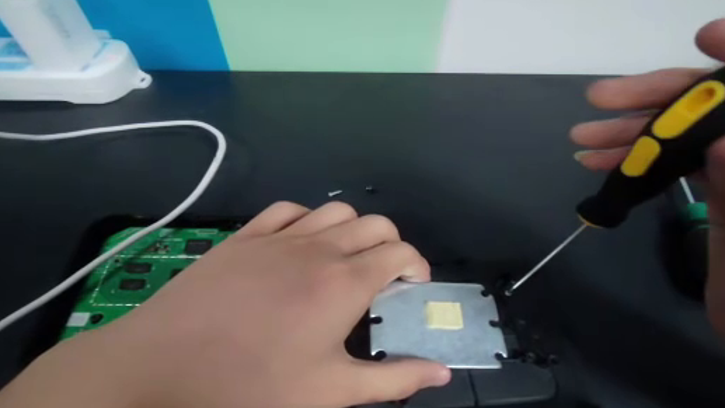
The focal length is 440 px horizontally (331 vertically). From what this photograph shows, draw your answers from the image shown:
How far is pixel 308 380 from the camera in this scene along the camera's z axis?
0.487 ft

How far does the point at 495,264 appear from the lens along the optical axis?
0.24m

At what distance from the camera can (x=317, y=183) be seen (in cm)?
28.7

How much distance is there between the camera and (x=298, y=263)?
0.16m

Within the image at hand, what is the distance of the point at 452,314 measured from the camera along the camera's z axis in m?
0.21

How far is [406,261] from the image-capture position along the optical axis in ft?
0.61

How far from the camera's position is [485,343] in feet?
0.67

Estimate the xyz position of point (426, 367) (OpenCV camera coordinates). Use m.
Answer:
(0.026, 0.089, 0.180)

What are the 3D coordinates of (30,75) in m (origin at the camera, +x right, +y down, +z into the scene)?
(-0.234, -0.120, 0.319)

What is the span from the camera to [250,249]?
0.17m

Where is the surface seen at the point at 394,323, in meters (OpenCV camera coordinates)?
(0.015, 0.073, 0.203)

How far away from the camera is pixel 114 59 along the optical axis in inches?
13.55
